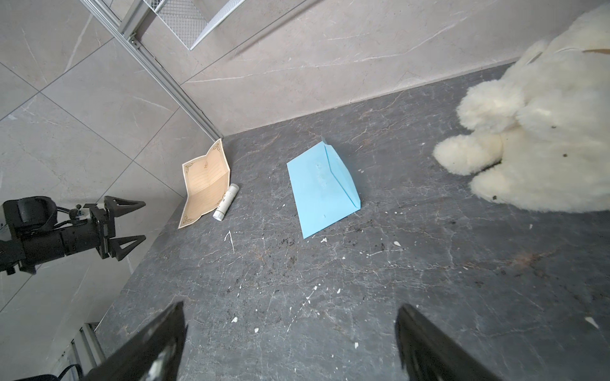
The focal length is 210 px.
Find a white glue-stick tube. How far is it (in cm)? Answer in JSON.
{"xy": [219, 215], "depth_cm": 54.3}
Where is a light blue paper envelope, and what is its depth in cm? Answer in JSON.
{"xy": [327, 199], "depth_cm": 40.4}
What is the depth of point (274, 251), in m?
0.401
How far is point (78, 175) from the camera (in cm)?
62.4
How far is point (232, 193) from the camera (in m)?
0.572
